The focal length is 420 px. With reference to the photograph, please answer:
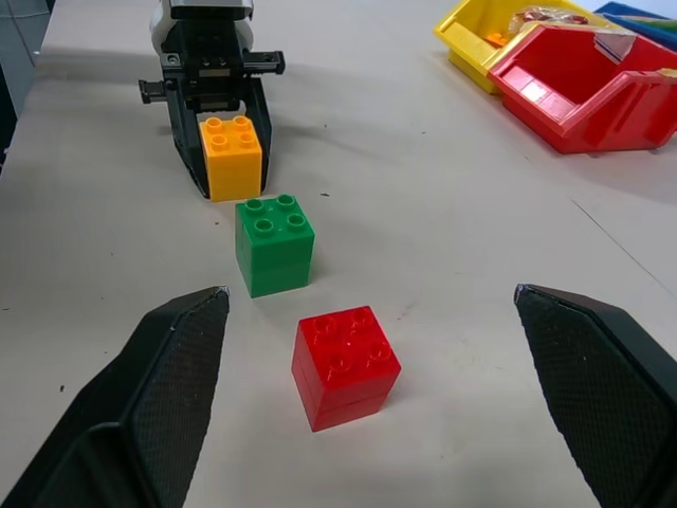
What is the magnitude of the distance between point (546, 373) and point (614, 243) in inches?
10.24

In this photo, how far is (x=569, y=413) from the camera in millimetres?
80

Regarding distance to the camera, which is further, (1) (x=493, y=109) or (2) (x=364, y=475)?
(1) (x=493, y=109)

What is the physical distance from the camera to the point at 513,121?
1.374ft

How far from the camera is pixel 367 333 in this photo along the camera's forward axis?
16.1 centimetres

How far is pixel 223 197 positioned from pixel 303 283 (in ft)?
0.259

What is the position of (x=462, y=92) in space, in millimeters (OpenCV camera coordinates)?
(138, -173, 447)

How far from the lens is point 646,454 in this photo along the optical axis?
61 millimetres

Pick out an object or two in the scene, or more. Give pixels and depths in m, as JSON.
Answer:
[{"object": "red cube", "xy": [346, 363], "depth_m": 0.150}]

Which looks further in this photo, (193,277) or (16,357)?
(193,277)

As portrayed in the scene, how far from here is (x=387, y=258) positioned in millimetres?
243

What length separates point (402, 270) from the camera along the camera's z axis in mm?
238

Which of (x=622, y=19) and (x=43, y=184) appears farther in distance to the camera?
(x=622, y=19)

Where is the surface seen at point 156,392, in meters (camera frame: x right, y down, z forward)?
(-0.027, 0.021, 0.062)

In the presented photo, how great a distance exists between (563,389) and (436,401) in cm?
10.7

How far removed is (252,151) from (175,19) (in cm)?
9.8

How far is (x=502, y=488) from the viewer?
0.157 m

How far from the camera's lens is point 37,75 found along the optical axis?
0.322 m
